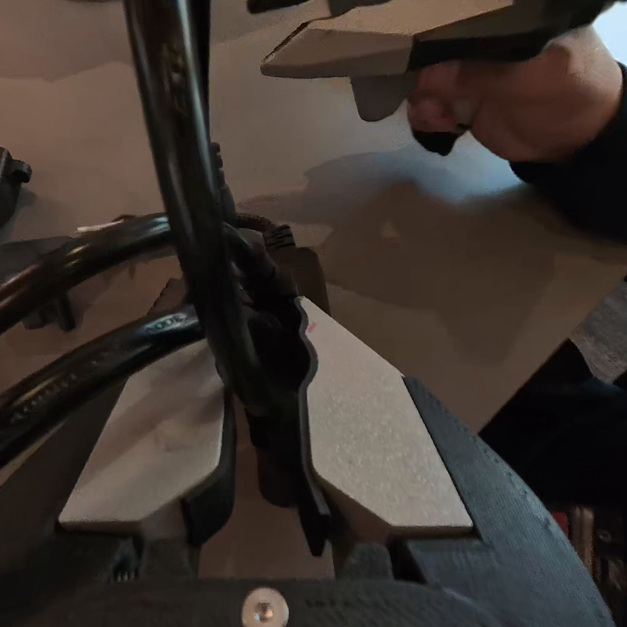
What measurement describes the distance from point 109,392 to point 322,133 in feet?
0.877

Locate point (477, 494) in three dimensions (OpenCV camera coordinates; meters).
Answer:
(0.027, 0.032, 0.071)

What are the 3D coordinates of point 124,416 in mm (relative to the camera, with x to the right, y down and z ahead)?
(-40, 22, 78)

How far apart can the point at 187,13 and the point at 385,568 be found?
0.286 feet

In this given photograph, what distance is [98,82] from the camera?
0.932 ft

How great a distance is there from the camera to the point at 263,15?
1.205ft

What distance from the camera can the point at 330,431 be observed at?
0.262 ft

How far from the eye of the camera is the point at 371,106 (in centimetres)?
21.8

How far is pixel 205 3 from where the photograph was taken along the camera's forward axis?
0.239ft

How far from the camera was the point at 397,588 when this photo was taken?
0.170ft

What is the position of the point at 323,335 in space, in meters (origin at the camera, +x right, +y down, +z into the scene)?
(0.002, 0.006, 0.110)

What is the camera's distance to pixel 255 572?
0.154 metres

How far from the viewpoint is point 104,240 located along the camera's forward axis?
8.3 cm

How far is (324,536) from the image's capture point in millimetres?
77
